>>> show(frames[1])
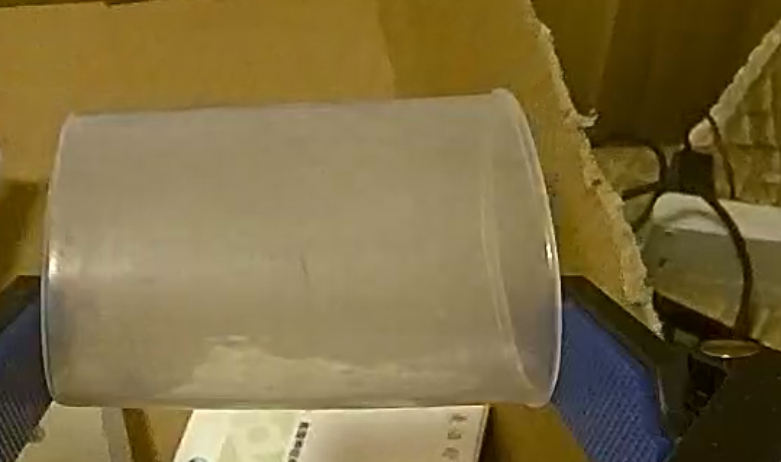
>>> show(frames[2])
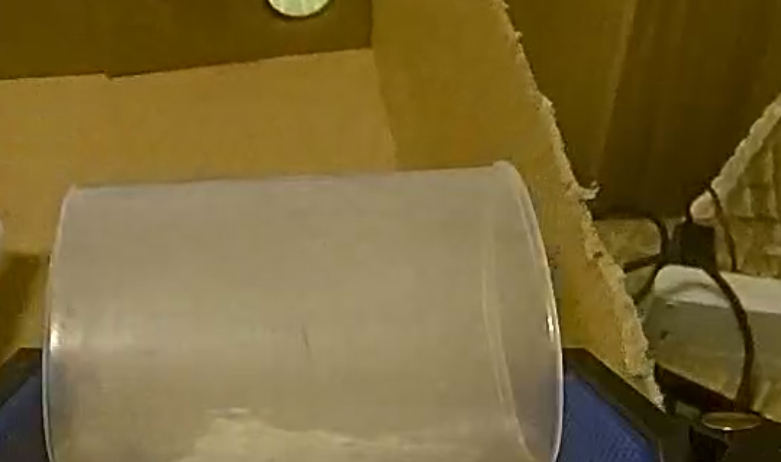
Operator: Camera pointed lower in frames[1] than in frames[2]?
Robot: yes
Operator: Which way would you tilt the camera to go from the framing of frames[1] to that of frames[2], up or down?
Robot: up
